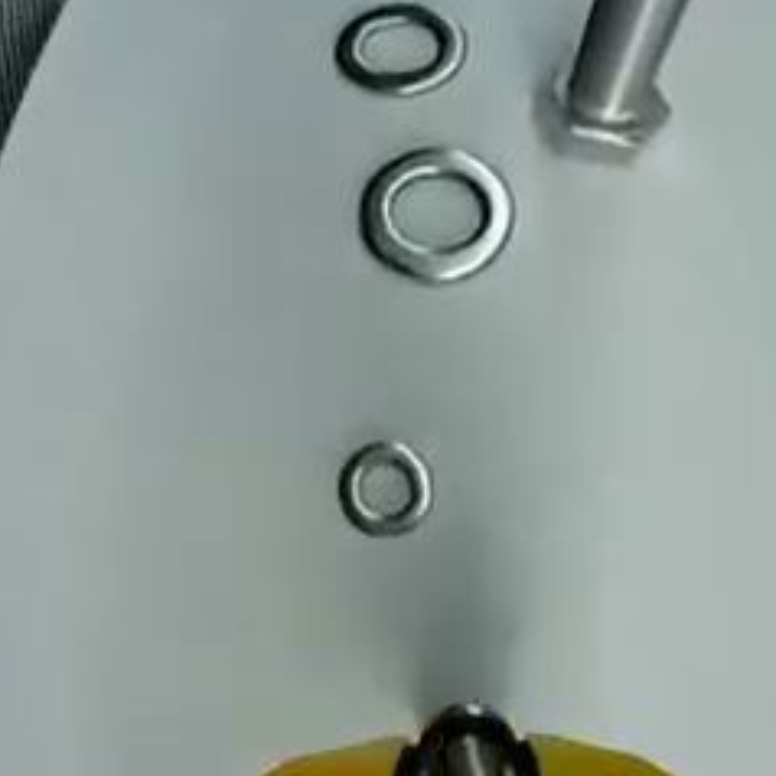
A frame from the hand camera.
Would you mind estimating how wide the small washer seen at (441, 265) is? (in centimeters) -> about 3.5 cm
